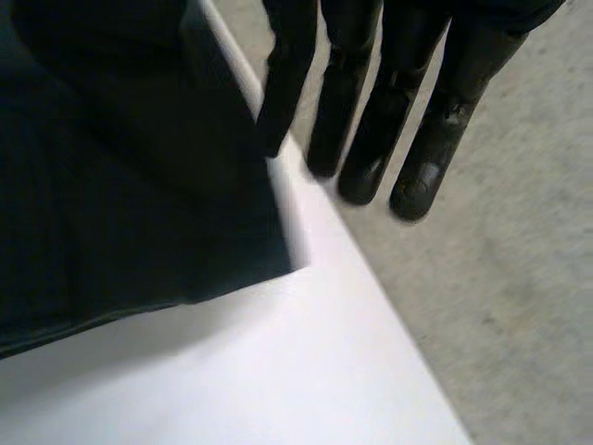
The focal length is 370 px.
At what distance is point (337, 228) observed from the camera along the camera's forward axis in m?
0.530

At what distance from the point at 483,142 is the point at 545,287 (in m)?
0.204

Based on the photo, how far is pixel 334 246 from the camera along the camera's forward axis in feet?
1.576

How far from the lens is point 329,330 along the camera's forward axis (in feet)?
1.156

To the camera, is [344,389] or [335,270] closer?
[344,389]

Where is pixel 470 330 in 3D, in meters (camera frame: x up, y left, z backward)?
(-0.155, -0.247, -0.505)

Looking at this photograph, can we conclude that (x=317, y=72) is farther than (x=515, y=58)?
Yes

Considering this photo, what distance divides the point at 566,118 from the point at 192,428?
20.43 inches

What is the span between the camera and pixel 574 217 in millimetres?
447

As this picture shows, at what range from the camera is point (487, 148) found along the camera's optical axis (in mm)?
480

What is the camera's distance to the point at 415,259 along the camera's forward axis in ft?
1.733

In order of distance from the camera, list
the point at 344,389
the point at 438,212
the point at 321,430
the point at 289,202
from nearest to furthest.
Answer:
the point at 321,430
the point at 344,389
the point at 289,202
the point at 438,212

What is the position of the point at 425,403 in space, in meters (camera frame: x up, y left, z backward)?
(-0.233, -0.167, -0.457)

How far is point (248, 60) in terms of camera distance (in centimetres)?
61.0

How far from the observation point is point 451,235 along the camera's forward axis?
1.660 ft

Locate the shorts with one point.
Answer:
(112, 167)

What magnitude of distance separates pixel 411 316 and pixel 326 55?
0.413 metres

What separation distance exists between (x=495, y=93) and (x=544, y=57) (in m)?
0.065
